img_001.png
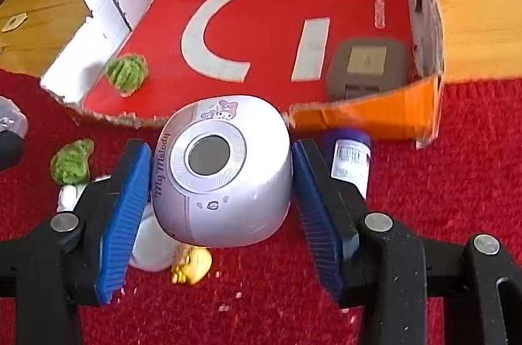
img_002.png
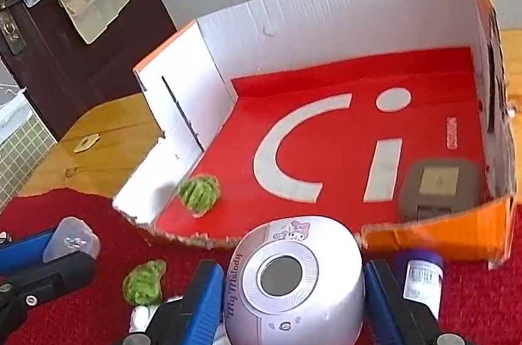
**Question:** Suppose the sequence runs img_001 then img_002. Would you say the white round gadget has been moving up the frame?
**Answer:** no

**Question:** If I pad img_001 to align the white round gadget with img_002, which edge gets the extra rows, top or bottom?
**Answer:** top

